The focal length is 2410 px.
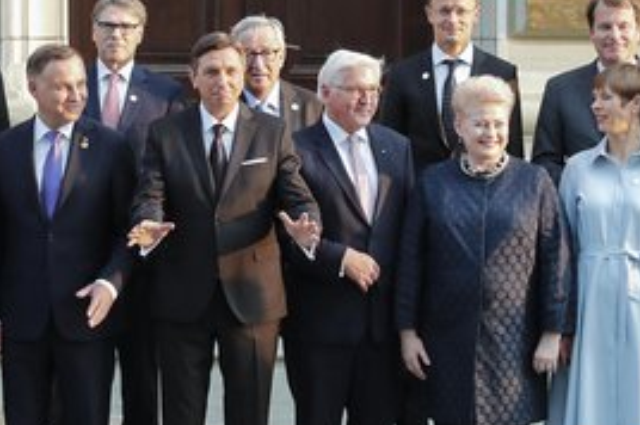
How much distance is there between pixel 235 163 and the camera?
8708 millimetres

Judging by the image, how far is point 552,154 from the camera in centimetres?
958

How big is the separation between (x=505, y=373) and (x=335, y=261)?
0.73 meters

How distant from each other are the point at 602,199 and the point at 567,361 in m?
0.60

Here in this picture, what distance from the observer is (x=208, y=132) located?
346 inches

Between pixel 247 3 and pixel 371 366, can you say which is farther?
pixel 247 3

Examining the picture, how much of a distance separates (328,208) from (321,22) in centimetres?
466

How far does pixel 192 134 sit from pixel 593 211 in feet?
4.85

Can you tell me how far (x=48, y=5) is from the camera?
13043mm

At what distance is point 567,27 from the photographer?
42.2 ft

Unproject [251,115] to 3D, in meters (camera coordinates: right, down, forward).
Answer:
(-0.25, -0.35, 8.80)

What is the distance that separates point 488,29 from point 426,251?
4.29 m

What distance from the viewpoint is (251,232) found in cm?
875

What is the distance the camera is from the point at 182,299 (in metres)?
8.79

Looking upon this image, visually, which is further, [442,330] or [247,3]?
[247,3]

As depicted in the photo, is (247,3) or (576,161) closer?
(576,161)

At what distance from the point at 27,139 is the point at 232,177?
2.61 ft

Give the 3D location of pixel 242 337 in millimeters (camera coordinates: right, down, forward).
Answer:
(-283, 457, 8809)

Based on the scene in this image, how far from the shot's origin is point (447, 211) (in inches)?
344

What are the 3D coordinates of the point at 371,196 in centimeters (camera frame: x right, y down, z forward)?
(19, -6, 890)

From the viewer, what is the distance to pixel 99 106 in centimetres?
957
